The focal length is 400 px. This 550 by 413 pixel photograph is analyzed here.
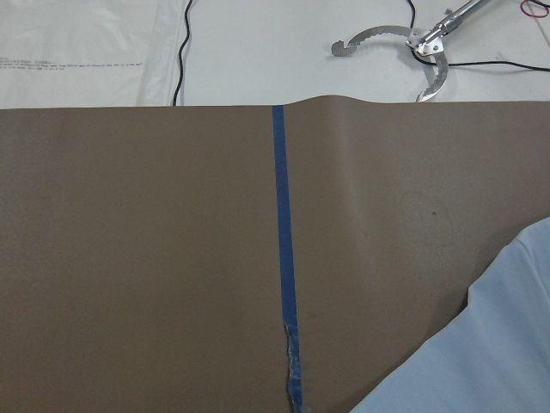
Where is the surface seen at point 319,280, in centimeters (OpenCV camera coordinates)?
(3.2, 5.2, 29.2)

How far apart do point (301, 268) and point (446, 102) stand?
0.217 metres

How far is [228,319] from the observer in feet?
0.908

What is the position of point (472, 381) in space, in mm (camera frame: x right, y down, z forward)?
(130, 114, 263)

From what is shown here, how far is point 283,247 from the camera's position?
303 millimetres

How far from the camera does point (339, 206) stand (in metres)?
0.321

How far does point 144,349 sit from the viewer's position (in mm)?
266

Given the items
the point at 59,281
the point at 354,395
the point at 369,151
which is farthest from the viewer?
the point at 369,151

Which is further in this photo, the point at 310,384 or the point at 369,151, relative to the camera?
the point at 369,151

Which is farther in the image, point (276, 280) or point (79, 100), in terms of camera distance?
point (79, 100)

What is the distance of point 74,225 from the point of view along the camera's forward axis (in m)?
0.306

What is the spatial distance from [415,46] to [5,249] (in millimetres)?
524

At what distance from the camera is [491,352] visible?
0.271m

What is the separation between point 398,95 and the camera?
0.519 meters

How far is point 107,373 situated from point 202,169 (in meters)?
0.165

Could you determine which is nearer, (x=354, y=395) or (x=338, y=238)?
(x=354, y=395)

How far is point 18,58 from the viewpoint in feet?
1.735

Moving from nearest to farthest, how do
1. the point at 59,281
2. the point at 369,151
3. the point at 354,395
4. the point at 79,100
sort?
the point at 354,395 < the point at 59,281 < the point at 369,151 < the point at 79,100

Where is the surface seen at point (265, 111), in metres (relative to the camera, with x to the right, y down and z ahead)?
(-0.009, -0.089, 0.364)

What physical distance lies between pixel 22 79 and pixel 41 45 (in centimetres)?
6.5

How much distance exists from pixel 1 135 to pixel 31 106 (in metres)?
0.173

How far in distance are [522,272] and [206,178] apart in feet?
0.828

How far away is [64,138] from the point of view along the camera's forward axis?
13.56 inches
